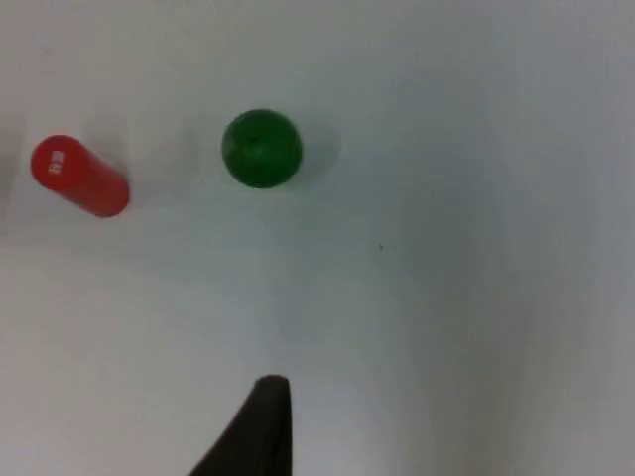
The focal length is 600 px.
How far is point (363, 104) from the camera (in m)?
0.355
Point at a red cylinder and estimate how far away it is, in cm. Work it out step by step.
Pixel: (64, 168)
Edge pixels: (68, 199), (93, 155)
Apparent size = sqrt((93 - 68)^2 + (199 - 155)^2) = 51 px
Actual size: about 2.6 cm
Depth = focal length * actual size / apparent size = 600 * 2.6 / 51 = 30.6 cm
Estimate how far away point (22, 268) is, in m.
0.354
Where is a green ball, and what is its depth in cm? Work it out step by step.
Pixel: (261, 141)
Edge pixels: (222, 148), (302, 148)
Apparent size = 302 - 222 = 80 px
Actual size: about 4.2 cm
Depth = focal length * actual size / apparent size = 600 * 4.2 / 80 = 31.5 cm
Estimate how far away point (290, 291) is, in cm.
34.0
